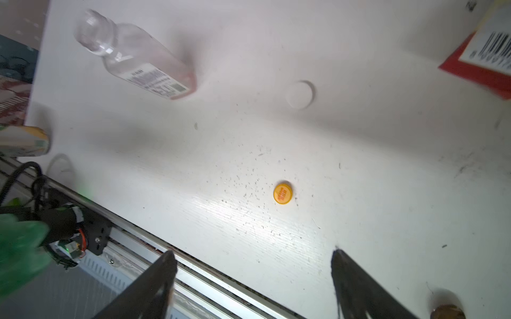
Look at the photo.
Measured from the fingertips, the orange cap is 18.8 centimeters away.
